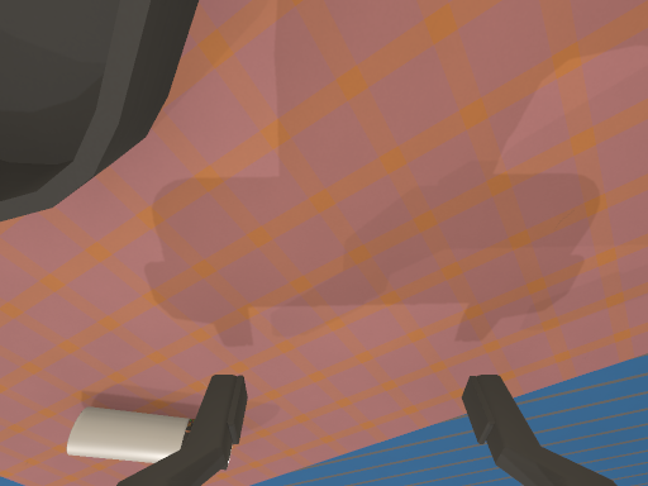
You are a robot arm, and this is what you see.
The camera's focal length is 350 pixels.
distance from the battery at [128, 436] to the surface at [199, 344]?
2.1 in
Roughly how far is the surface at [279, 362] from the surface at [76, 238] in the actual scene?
3.3 in
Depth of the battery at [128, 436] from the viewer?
5.7 in
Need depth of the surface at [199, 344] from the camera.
5.3 in
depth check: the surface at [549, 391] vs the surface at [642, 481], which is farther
the surface at [642, 481]
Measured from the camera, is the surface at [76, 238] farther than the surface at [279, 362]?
no
